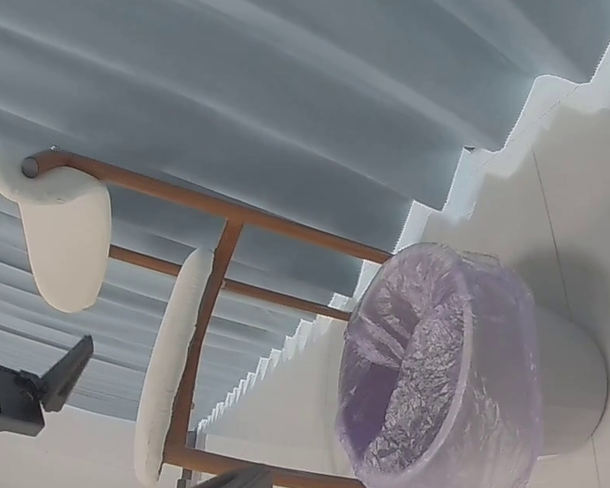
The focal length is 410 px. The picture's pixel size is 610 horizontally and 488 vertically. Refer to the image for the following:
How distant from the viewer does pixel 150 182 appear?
2.219 feet

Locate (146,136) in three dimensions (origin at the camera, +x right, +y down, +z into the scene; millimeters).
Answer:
(-311, -202, 801)

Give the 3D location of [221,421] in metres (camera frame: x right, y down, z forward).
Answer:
(-0.553, 1.052, 2.439)

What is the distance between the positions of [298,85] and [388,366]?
49.3 cm

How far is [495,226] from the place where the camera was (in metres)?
0.628

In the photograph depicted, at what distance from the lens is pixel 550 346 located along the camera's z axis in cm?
32.5

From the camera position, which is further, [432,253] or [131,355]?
[131,355]

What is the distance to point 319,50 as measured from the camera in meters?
0.581

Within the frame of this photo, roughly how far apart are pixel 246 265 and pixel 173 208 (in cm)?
21.2

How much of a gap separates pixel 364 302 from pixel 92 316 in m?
1.423

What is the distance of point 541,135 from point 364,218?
42.0 cm

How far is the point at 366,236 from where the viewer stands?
0.921m

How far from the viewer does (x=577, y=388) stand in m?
0.321

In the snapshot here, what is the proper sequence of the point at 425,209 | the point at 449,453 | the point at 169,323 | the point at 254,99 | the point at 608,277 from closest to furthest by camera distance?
the point at 449,453 → the point at 608,277 → the point at 169,323 → the point at 254,99 → the point at 425,209

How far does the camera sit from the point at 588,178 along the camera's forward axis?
46.5 cm

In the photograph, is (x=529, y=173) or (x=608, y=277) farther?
(x=529, y=173)

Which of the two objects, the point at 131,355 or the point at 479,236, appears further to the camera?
the point at 131,355

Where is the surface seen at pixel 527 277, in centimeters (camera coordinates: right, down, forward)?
(31.5, 4.7, 52.1)

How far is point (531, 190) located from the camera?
0.575m

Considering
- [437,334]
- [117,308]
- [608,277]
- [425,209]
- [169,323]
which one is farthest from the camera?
[117,308]

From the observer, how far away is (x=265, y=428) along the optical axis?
1.520m

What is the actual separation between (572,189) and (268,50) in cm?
53.0

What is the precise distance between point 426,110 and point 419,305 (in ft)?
1.324
